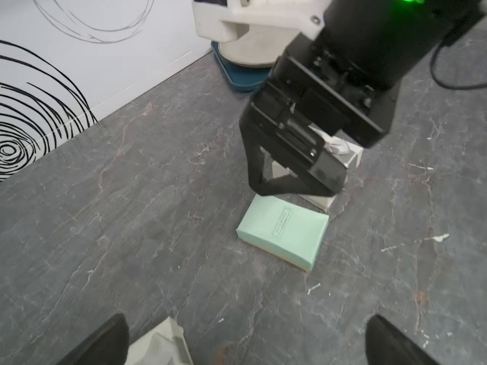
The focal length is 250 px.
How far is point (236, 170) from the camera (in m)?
0.336
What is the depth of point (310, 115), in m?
0.135
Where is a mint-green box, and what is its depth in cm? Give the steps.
Location: (280, 227)
Edge pixels: (243, 217), (320, 244)
Size in the image = √((320 − 243)² + (244 − 217)²) = 82 px
True size ≈ 8.0 cm
Depth = focal length × true size ÷ size in the image = 250 × 8.0 ÷ 82 = 24.4 cm
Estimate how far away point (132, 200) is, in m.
0.335
